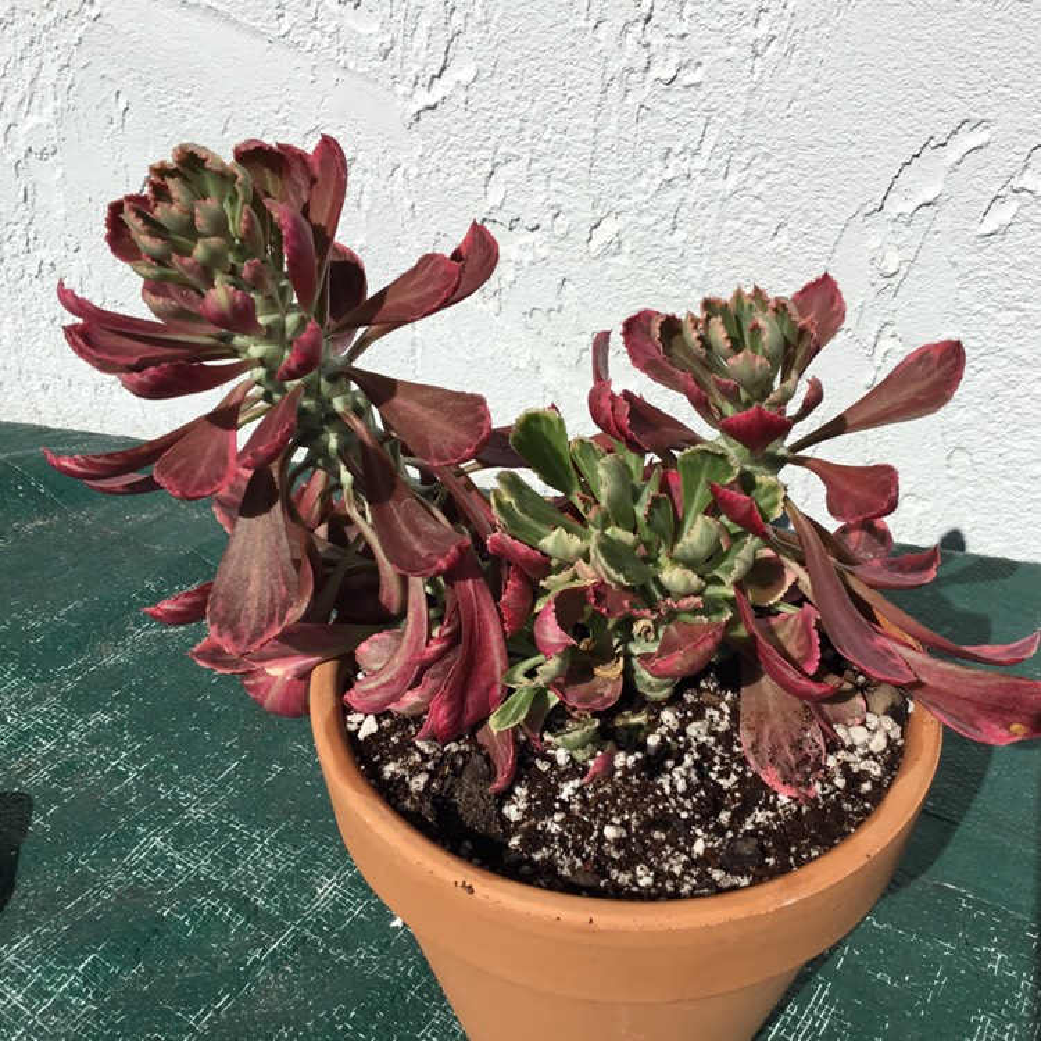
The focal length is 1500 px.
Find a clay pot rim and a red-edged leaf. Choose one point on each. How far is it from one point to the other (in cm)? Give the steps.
Clay pot rim: at (604, 907), depth ≈ 41.1 cm
Red-edged leaf: at (845, 612), depth ≈ 41.9 cm
Gap in the image plane ≈ 10.5 cm
Depth gap = 41.9 - 41.1 = 0.8 cm
Distance = sqrt(gap in the image plane^2 + depth gap^2) = sqrt(10.5^2 + 0.8^2) = 10.5 cm
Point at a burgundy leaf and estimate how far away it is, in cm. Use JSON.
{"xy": [254, 572], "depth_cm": 42.6}
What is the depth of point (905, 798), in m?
0.443
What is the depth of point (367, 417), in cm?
44.5
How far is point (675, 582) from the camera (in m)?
0.425
